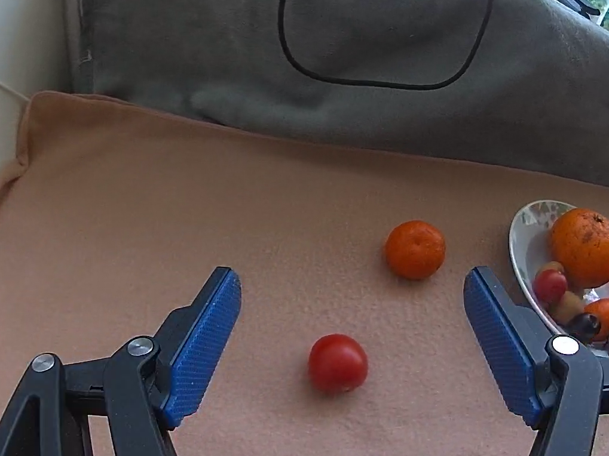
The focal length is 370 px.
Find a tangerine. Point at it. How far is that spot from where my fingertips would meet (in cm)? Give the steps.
Where the fingertips would meet: at (352, 269), depth ≈ 13.1 cm
Tangerine: at (415, 248), depth ≈ 23.5 cm
Ahead = object depth - fingertip depth = 23.5 - 13.1 = 10.4 cm
Right of the fingertips ≈ 4.1 cm
Down from the fingertips ≈ 1.4 cm
Straight-line distance = √(ahead² + right² + down²) = √(10.4² + 4.1² + 1.4²) = 11.3 cm
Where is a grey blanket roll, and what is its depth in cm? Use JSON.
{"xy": [360, 29], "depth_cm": 25.7}
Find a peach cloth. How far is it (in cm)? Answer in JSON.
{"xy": [151, 208], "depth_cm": 23.0}
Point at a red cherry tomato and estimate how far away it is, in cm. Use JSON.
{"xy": [337, 363], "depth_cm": 16.7}
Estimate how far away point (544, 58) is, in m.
0.275
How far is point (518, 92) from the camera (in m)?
0.291
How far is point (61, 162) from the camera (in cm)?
22.5
